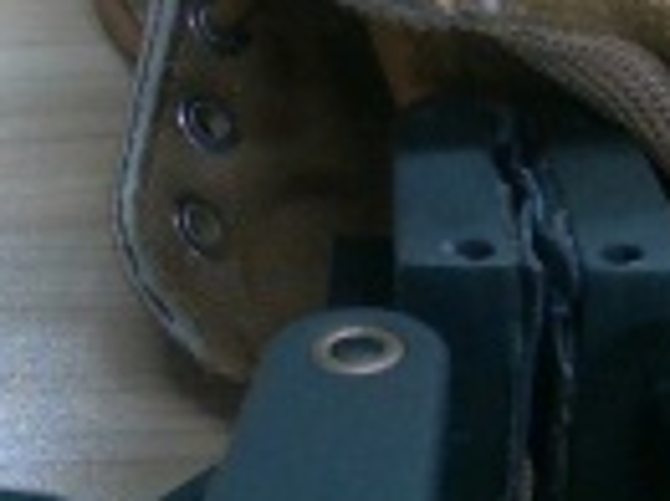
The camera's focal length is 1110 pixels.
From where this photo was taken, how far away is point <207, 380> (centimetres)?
15.3 centimetres
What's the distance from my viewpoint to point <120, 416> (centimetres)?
14.7 centimetres
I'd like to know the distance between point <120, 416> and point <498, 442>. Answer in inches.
3.0 inches
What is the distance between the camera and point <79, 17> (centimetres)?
18.1 centimetres
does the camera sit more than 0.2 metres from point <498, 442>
no
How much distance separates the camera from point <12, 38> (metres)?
0.175 metres
